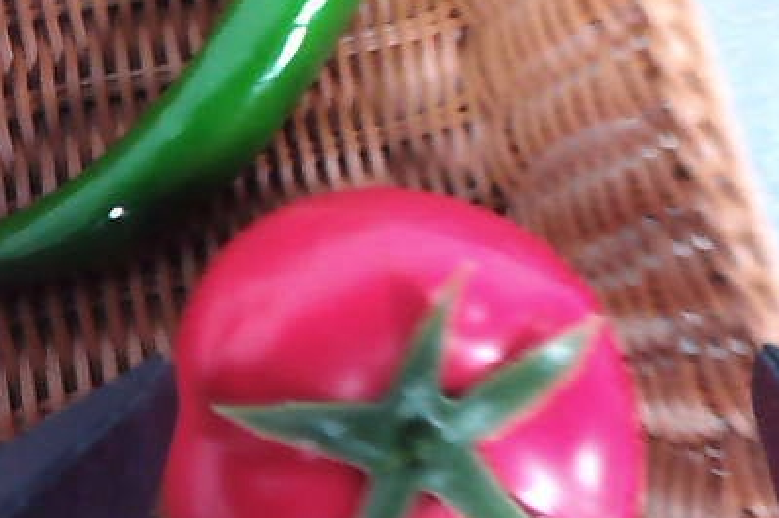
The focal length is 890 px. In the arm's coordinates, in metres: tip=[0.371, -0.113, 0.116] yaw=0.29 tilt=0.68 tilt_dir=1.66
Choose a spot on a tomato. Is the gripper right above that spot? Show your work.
Tomato: pixel (409, 411)
Spot straight below the gripper: (464, 380)
Offset right in the picture ≈ -0.009 m
Offset up in the picture ≈ -0.005 m
Picture right, in the arm's axes = (cos(yaw), sin(yaw)) = (cos(0.29), sin(0.29)) = (0.958, 0.286)
Picture up, in the arm's axes = (-sin(yaw), cos(yaw)) = (-0.286, 0.958)
Move = offset right × picture right + offset up × picture up = -0.009 × (0.958, 0.286) + (-0.005) × (-0.286, 0.958) = (-0.007, -0.007) m
Target = tip + move = (0.371, -0.113) + (-0.007, -0.007) = (0.364, -0.120) m
Distance to move = √((-0.007)² + (-0.007)²) = 0.010 m
Lined up (within 0.02 m)? 0.010 < 0.02, so yes
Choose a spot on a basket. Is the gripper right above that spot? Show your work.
Basket: pixel (611, 65)
Spot straight below the gripper: (464, 380)
Offset right in the picture ≈ 0.035 m
Offset up in the picture ≈ 0.064 m
Picture right, in the arm's axes = (cos(yaw), sin(yaw)) = (cos(0.29), sin(0.29)) = (0.958, 0.286)
Picture up, in the arm's axes = (-sin(yaw), cos(yaw)) = (-0.286, 0.958)
Move = offset right × picture right + offset up × picture up = 0.035 × (0.958, 0.286) + 0.064 × (-0.286, 0.958) = (0.015, 0.071) m
Target = tip + move = (0.371, -0.113) + (0.015, 0.071) = (0.386, -0.042) m
Distance to move = √(0.015² + 0.071²) = 0.073 m
Lined up (within 0.02 m)? 0.073 ≥ 0.02, so no
